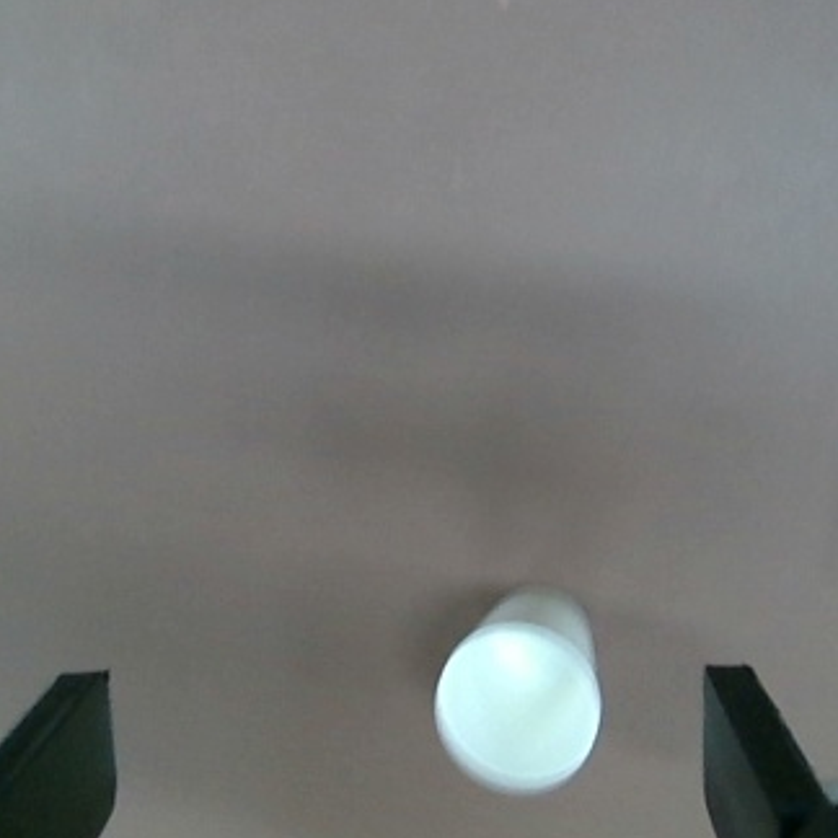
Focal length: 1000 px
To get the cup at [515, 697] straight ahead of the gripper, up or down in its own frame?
Down.
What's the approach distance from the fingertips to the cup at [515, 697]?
About 0.294 m.
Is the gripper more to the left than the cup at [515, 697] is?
Yes.
